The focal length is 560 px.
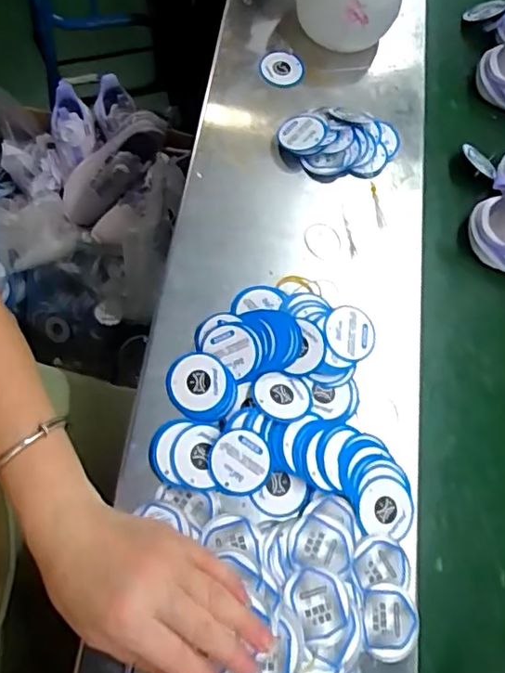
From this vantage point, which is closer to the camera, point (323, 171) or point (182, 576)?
point (182, 576)

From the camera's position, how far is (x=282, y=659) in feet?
1.408

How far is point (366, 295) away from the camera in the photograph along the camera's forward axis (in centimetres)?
53.3

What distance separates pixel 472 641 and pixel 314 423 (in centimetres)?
20.0

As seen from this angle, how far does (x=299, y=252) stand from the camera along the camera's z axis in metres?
0.521

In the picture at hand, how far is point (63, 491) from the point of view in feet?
1.273

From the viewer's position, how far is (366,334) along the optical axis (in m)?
0.499

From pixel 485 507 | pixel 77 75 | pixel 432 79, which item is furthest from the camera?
pixel 77 75

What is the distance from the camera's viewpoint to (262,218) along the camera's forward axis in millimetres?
521

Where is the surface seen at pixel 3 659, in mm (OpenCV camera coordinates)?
(-215, 268, 522)

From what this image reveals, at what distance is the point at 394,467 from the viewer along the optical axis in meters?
0.481

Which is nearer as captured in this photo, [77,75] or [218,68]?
[218,68]

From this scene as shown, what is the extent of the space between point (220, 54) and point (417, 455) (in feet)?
1.447

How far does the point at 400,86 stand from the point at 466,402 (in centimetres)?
33.5

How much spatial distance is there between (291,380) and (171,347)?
104mm

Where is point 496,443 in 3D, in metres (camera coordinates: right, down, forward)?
(0.214, 0.088, 0.538)

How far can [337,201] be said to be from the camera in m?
0.545

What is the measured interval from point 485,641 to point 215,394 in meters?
0.277

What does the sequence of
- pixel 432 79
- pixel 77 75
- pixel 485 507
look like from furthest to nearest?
pixel 77 75
pixel 432 79
pixel 485 507

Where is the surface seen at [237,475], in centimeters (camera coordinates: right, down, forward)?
(-1.3, 10.1, 45.2)

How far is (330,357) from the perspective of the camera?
48.5 cm

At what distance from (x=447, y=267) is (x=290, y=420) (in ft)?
0.787

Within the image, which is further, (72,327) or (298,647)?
(72,327)
